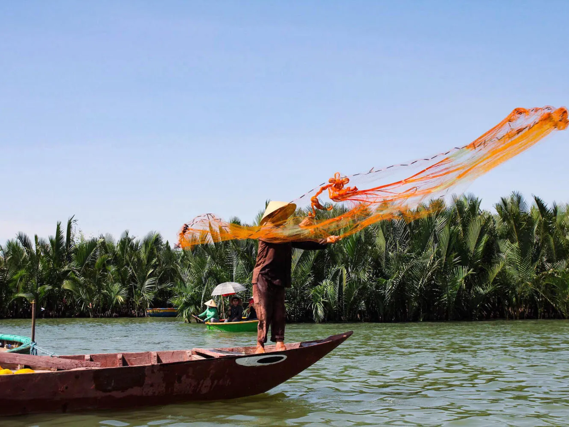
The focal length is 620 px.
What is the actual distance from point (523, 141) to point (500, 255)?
55.8 ft

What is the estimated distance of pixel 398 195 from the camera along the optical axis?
7.94 metres

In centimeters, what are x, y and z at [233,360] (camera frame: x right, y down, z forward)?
(-66, 190, 803)

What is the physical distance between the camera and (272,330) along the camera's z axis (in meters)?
8.69

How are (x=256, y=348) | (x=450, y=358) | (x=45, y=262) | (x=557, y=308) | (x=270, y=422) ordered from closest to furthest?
(x=270, y=422)
(x=256, y=348)
(x=450, y=358)
(x=557, y=308)
(x=45, y=262)

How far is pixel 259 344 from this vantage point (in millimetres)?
8513

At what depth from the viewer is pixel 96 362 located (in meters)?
8.82

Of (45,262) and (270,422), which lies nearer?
(270,422)

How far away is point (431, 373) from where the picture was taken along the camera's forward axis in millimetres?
10271

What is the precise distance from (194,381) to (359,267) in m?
15.6

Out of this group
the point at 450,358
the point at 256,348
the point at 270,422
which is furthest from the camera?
the point at 450,358

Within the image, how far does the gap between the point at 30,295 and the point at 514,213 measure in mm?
20549

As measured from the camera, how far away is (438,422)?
6.93m

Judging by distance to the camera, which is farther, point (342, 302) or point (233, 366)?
point (342, 302)

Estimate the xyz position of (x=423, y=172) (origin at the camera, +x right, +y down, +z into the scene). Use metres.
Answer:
(1.74, -0.51, 7.74)

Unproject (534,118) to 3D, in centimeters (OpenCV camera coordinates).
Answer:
(290, -111, 717)

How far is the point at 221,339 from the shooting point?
17.3m

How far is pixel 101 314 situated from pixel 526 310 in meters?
18.6

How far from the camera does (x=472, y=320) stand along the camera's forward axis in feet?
74.2

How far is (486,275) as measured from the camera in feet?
73.7

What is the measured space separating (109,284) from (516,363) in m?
20.9

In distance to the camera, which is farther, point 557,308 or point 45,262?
point 45,262

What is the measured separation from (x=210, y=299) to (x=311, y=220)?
55.8 ft
